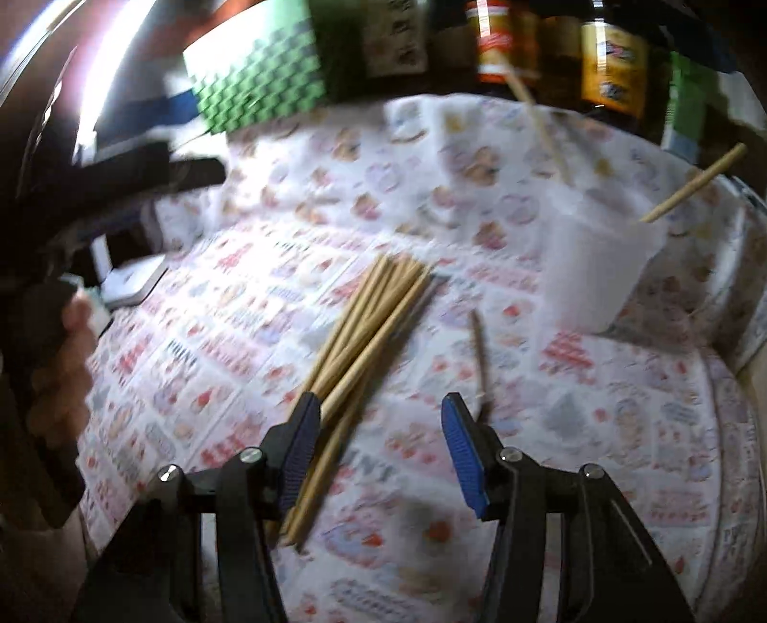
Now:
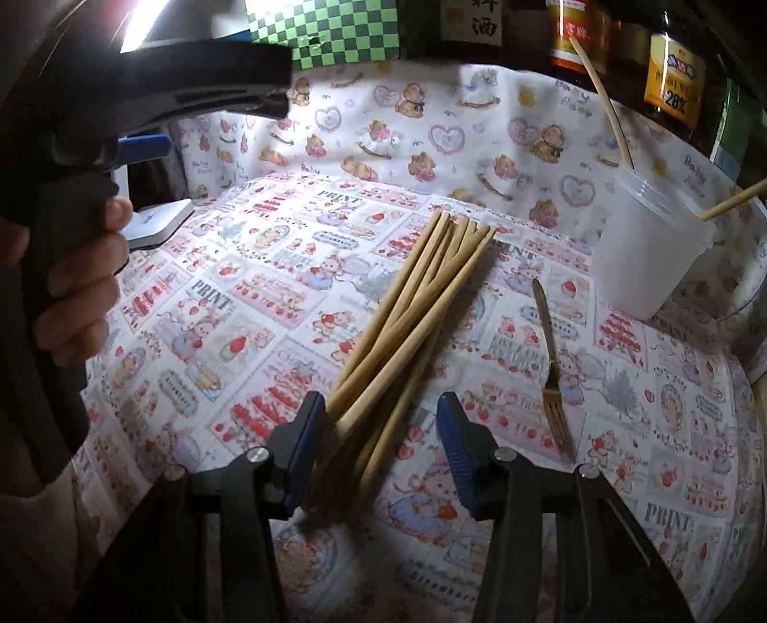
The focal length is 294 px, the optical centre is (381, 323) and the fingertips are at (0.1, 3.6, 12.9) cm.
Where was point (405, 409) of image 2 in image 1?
[335, 451]
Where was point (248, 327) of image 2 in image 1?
[212, 383]
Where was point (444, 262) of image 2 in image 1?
[379, 305]
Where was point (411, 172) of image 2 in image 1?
[357, 213]
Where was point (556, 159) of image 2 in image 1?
[493, 180]
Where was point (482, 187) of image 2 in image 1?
[424, 219]
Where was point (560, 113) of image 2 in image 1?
[490, 133]
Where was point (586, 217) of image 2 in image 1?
[533, 233]
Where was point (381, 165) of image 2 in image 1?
[330, 209]
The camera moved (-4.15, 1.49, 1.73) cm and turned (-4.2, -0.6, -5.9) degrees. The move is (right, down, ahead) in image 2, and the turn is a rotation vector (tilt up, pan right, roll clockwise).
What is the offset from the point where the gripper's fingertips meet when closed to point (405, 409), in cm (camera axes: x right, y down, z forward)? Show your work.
Same point in image 1: (335, 451)
Lens distortion: too large to triangulate
Depth ~ 13.8 cm
Right of the camera ~ 1.2 cm
Down from the camera ~ 4.2 cm
From the fingertips = (right, down, depth) - fingertips = (1.2, 4.2, 13.8) - (0.1, 3.6, 12.9) = (1.1, 0.6, 0.9) cm
Between the fingers? maybe
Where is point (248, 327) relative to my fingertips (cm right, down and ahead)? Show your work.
Same point in image 1: (212, 383)
Lens distortion: too large to triangulate
Depth ~ 17.7 cm
Right of the camera ~ -8.6 cm
Down from the camera ~ 0.3 cm
From the fingertips = (right, down, depth) - fingertips = (-8.6, 0.3, 17.7) - (0.1, 3.6, 12.9) = (-8.7, -3.3, 4.8) cm
Between the fingers? no
